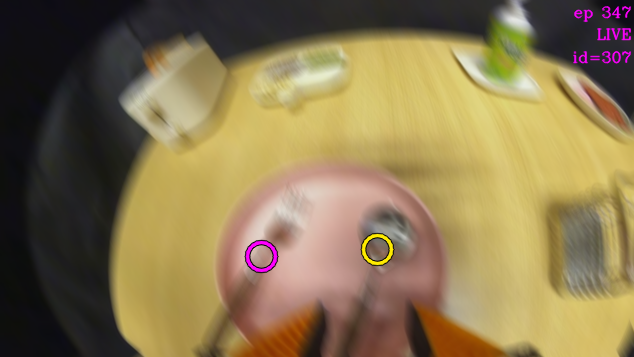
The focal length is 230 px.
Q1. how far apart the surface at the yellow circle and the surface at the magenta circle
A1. 10.7 cm

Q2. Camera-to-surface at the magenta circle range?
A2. 20.2 cm

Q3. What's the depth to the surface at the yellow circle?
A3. 17.4 cm

